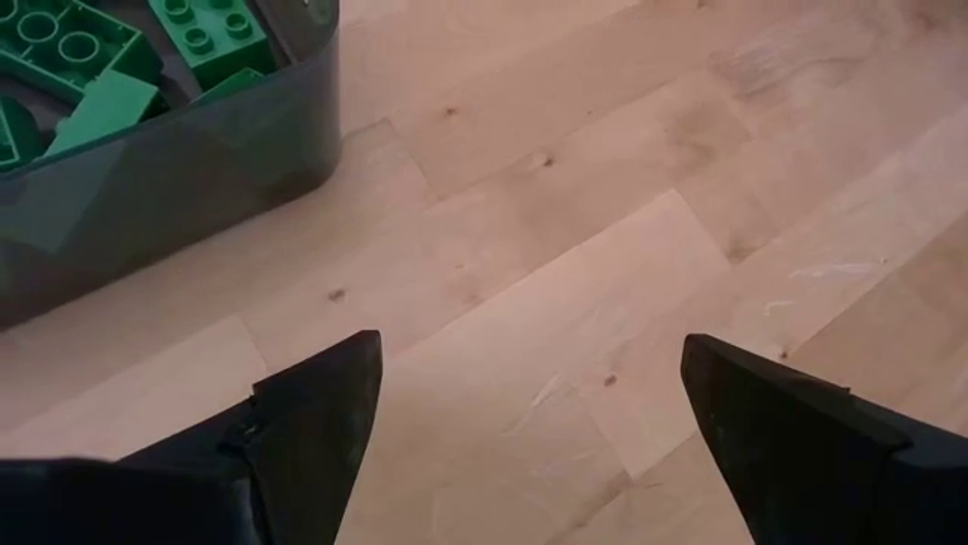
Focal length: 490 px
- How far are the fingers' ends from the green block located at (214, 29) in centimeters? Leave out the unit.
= 18.5
